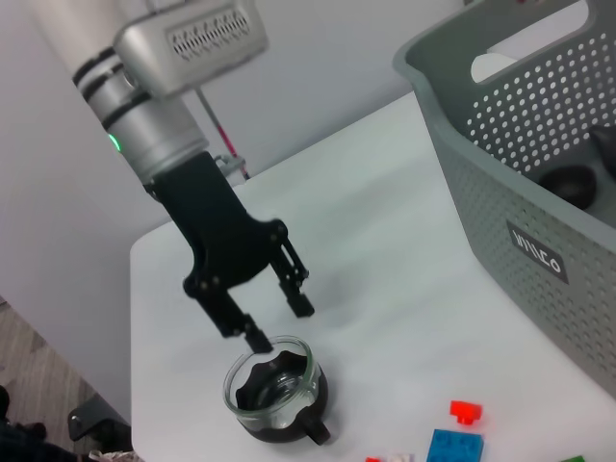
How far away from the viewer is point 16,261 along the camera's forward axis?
2.674 ft

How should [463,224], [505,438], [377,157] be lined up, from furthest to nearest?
[377,157]
[463,224]
[505,438]

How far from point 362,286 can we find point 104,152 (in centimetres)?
41.5

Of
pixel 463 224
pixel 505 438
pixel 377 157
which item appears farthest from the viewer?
pixel 377 157

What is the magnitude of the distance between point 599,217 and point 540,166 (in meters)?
0.074

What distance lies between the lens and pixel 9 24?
65.8cm

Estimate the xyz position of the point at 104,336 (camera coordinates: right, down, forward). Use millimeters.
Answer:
(-327, 160, 916)

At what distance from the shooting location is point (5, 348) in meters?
2.321

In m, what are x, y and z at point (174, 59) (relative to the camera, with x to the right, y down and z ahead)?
(-0.078, -0.098, 0.329)

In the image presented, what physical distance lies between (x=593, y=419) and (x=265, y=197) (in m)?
0.490

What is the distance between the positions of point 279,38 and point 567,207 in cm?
54.6

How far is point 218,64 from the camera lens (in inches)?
13.43

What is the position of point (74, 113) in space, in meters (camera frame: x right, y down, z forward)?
(-0.296, -0.150, 0.727)

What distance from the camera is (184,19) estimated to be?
330mm

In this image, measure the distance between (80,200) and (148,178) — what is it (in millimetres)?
464

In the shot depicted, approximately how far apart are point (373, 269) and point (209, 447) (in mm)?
214

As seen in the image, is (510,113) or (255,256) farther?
(510,113)

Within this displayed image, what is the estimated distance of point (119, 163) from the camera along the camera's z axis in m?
0.774

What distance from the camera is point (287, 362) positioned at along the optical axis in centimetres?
46.7

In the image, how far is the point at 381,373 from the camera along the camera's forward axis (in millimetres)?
458

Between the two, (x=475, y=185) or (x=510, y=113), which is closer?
(x=475, y=185)

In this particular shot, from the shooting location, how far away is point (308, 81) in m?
0.788

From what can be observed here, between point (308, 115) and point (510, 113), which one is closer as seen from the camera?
point (510, 113)
